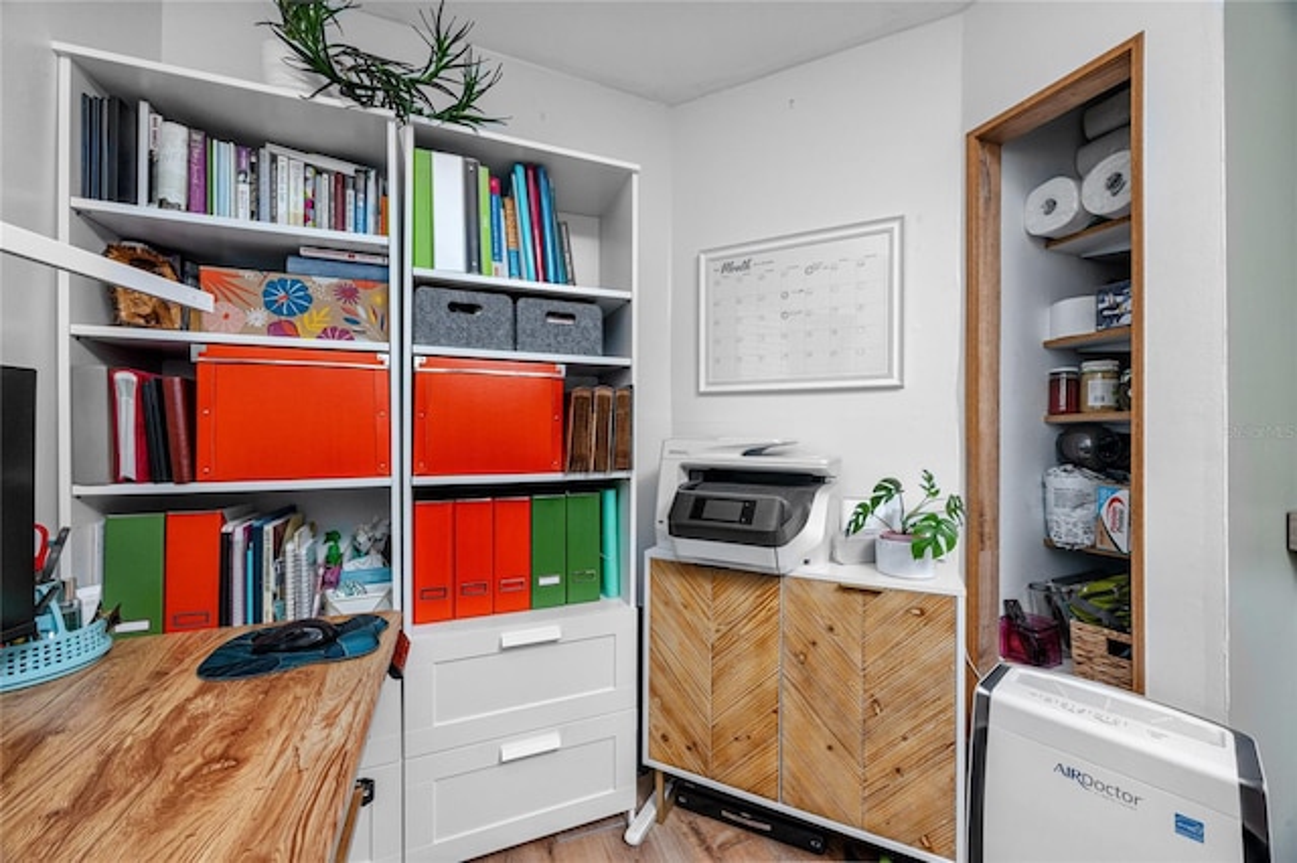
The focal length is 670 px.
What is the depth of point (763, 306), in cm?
195.4
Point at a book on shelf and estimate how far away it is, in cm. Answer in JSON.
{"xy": [448, 213], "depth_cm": 150.8}
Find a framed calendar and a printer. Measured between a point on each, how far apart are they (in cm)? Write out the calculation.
Framed calendar: pixel (803, 310), depth ≈ 189.1 cm
Printer: pixel (744, 503), depth ≈ 151.2 cm
Gap in the image plane ≈ 55.2 cm
Depth gap = 189.1 - 151.2 = 37.9 cm
Total distance = √(gap in the image plane² + depth gap²) = √(55.2² + 37.9²) = 67.0 cm
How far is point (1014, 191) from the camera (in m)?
1.696
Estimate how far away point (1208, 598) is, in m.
1.215
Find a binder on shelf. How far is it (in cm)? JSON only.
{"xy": [195, 568], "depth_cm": 132.1}
